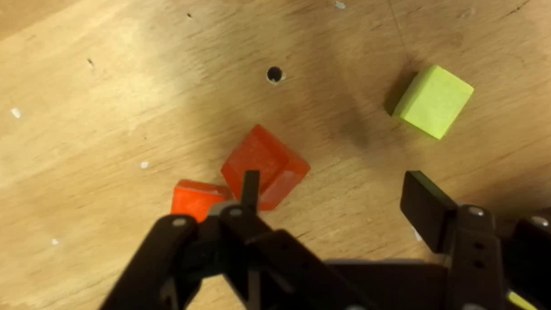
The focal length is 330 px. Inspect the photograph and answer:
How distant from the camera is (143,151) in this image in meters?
0.212

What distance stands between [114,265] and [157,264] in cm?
16.7

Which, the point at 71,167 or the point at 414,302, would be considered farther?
the point at 71,167

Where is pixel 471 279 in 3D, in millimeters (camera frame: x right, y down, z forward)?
(47, 30, 79)

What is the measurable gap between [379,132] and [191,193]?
12.6 cm

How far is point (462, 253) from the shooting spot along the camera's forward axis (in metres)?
0.091

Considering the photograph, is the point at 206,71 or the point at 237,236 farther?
the point at 206,71

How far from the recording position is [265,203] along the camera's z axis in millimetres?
182

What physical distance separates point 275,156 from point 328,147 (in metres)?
0.050

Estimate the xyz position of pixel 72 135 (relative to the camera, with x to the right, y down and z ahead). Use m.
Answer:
(-0.127, -0.012, 0.208)

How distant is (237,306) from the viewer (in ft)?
0.790

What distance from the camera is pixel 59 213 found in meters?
0.219

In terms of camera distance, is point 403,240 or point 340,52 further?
point 403,240

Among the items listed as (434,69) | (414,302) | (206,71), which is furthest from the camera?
(206,71)

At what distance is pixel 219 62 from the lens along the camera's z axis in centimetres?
20.2

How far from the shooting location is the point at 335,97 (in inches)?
8.26

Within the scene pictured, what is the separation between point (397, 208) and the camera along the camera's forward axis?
0.229m

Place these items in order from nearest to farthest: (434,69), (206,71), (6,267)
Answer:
1. (434,69)
2. (206,71)
3. (6,267)

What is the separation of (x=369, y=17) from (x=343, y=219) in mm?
131

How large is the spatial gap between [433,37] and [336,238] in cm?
14.5

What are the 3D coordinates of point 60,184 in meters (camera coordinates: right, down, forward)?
(-0.139, 0.019, 0.215)

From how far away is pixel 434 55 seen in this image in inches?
8.14

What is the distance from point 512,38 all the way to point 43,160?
12.01 inches
